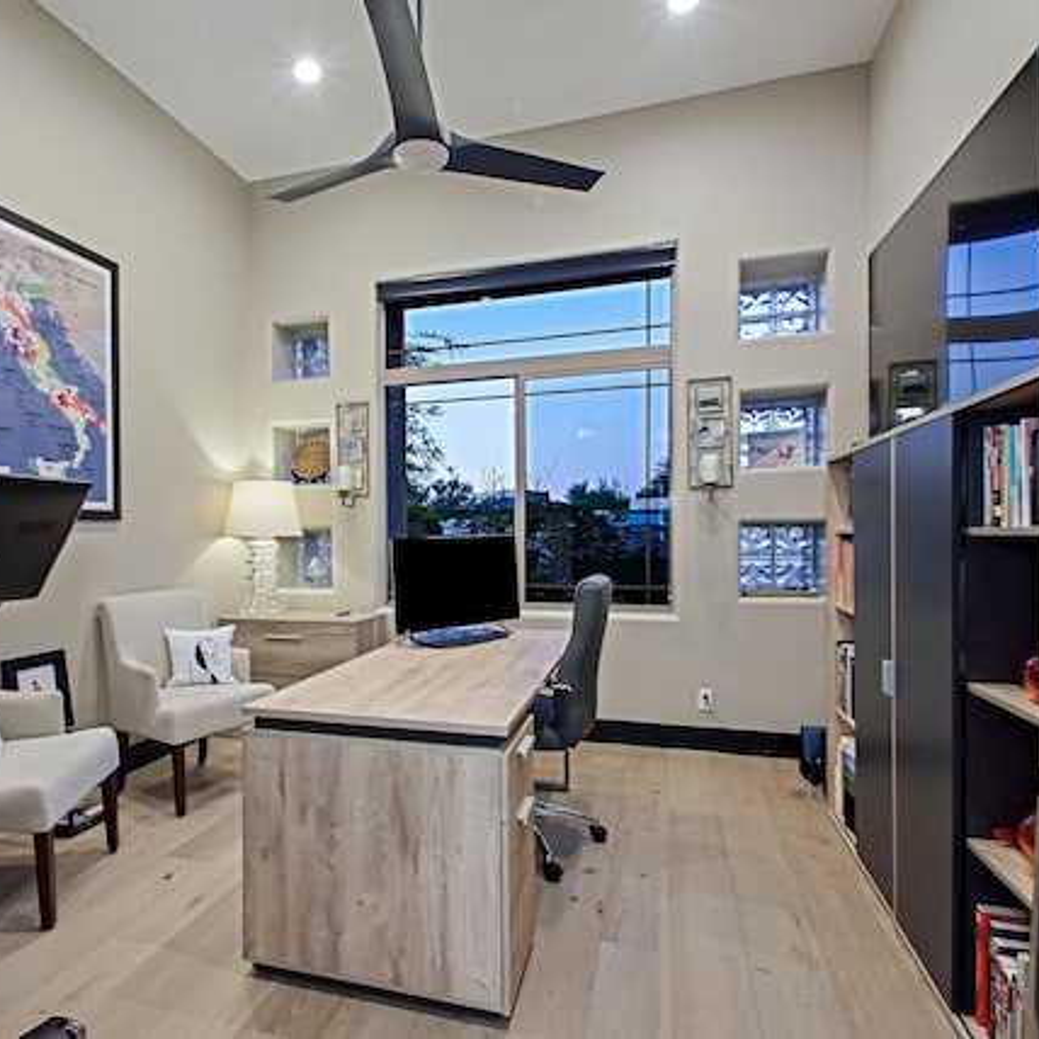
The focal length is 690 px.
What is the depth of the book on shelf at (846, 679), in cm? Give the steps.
Edges: (845, 640), (845, 716)
True size ≈ 32.7 cm
Size in the image = 716 - 640 = 76 px
Distance from the camera = focal length × true size / size in the image = 690 × 32.7 / 76 = 296.9 cm
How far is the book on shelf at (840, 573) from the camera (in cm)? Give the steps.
Edges: (842, 534), (840, 609)
True size ≈ 33.1 cm
Size in the image = √((842 - 840)² + (609 - 534)²) = 75 px
Distance from the camera = focal length × true size / size in the image = 690 × 33.1 / 75 = 304.5 cm
